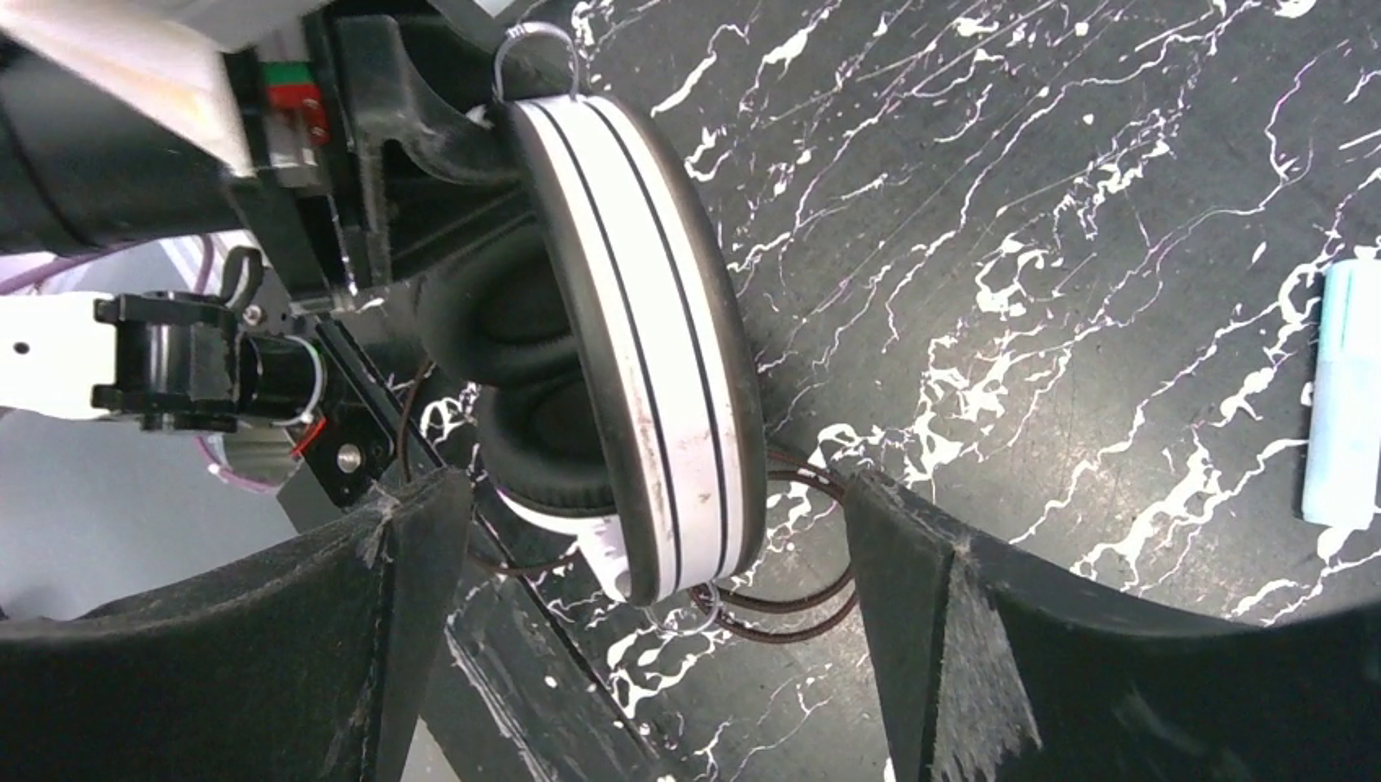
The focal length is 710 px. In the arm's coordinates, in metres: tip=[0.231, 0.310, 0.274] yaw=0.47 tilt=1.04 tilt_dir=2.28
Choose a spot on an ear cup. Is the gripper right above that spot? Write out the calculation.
Ear cup: pixel (539, 432)
Spot straight below the gripper: (658, 481)
Offset right in the picture ≈ -0.097 m
Offset up in the picture ≈ 0.020 m
Picture right, in the arm's axes = (cos(yaw), sin(yaw)) = (cos(0.47), sin(0.47)) = (0.892, 0.453)
Picture up, in the arm's axes = (-sin(yaw), cos(yaw)) = (-0.453, 0.892)
Move = offset right × picture right + offset up × picture up = -0.097 × (0.892, 0.453) + 0.020 × (-0.453, 0.892) = (-0.096, -0.026) m
New position = tip + move = (0.231, 0.310) + (-0.096, -0.026) = (0.135, 0.284) m
Length of the move = √((-0.096)² + (-0.026)²) = 0.099 m
Lined up (within 0.02 m)? 0.099 ≥ 0.02, so no
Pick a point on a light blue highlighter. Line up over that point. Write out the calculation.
Light blue highlighter: pixel (1344, 424)
Spot straight below the gripper: (658, 481)
Offset right in the picture ≈ 0.220 m
Offset up in the picture ≈ 0.024 m
Picture right, in the arm's axes = (cos(yaw), sin(yaw)) = (cos(0.47), sin(0.47)) = (0.892, 0.453)
Picture up, in the arm's axes = (-sin(yaw), cos(yaw)) = (-0.453, 0.892)
Move = offset right × picture right + offset up × picture up = 0.220 × (0.892, 0.453) + 0.024 × (-0.453, 0.892) = (0.185, 0.121) m
New position = tip + move = (0.231, 0.310) + (0.185, 0.121) = (0.416, 0.431) m
Length of the move = √(0.185² + 0.121²) = 0.221 m
Already lined up (within 0.02 m)? 0.221 ≥ 0.02, so no
